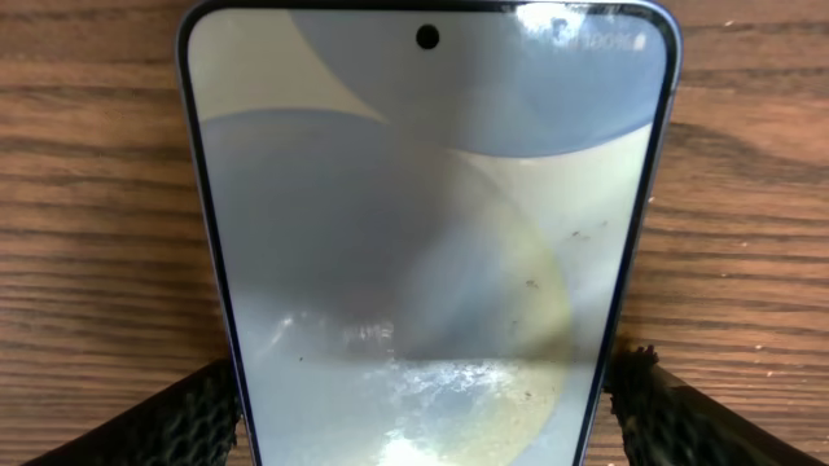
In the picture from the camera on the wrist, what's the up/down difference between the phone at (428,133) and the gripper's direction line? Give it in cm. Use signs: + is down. -5.7
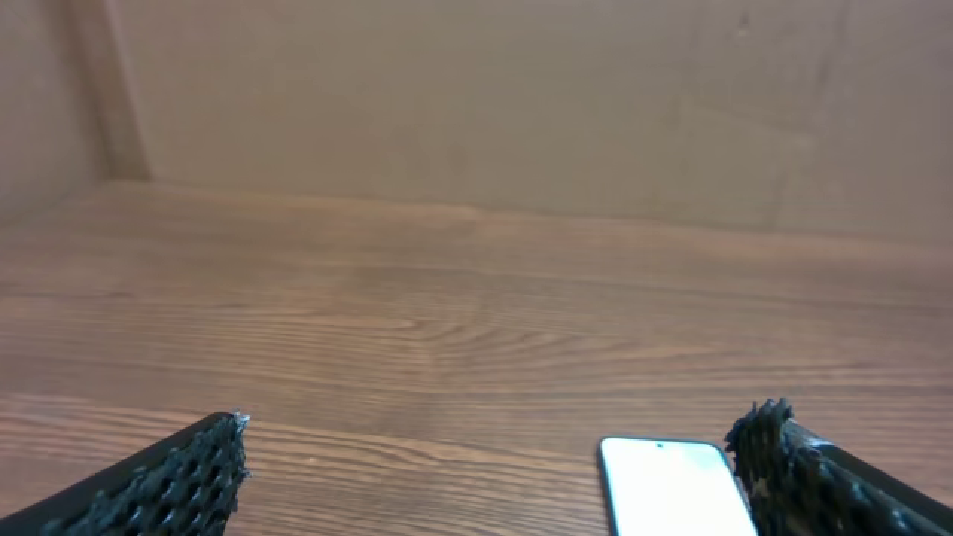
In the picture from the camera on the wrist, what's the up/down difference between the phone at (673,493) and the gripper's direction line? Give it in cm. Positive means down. 16.1
